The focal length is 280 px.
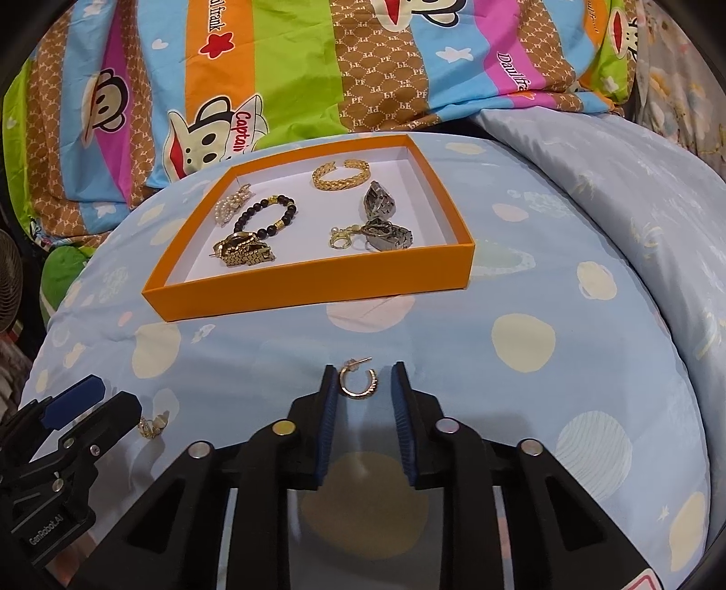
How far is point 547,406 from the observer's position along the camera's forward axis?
103mm

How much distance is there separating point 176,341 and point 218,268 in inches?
2.71

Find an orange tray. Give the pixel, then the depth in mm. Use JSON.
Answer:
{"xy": [318, 291], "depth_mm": 151}

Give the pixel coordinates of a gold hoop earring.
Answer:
(357,385)

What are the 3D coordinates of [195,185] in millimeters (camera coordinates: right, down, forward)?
(-253, -179, 337)

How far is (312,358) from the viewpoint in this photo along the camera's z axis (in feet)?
0.450

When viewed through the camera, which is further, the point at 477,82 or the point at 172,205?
the point at 477,82

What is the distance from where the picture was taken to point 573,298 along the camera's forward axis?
0.138 m

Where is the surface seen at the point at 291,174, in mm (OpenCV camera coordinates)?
(-84, -149, 288)

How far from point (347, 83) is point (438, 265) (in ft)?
1.363

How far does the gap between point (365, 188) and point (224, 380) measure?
203 mm

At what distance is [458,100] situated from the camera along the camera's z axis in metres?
0.341

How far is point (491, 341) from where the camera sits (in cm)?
13.0

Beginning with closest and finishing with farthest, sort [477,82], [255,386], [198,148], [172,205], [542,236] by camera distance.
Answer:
[255,386] → [542,236] → [172,205] → [477,82] → [198,148]

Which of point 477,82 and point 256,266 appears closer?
point 256,266

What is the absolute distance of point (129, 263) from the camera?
23.7 cm

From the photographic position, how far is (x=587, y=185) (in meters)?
0.176

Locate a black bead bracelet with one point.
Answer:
(266, 217)

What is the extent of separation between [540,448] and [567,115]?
55.0cm

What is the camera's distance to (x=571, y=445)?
88 millimetres

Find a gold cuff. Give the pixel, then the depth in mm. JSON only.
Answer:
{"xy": [341, 176], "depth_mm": 270}
